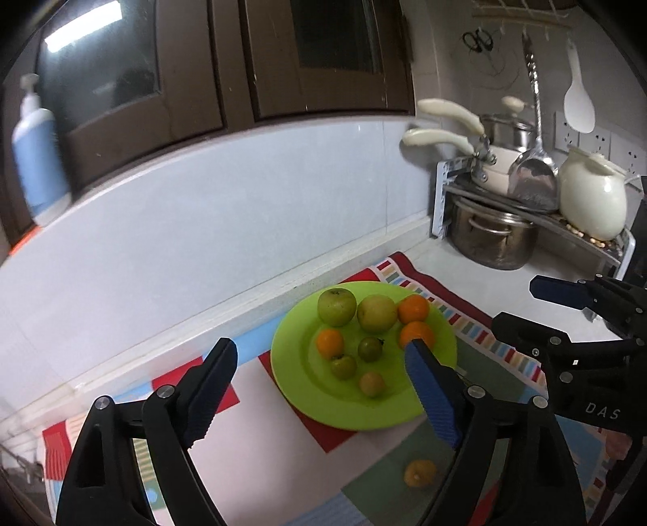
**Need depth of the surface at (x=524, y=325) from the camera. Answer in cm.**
10.4 centimeters

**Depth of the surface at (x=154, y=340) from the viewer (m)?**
0.260 meters

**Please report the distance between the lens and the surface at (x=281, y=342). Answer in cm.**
29.2 centimeters

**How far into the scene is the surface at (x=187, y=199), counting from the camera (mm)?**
224 millimeters

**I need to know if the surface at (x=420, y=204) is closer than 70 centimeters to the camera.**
yes

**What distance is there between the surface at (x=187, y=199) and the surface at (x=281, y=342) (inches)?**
7.8 inches

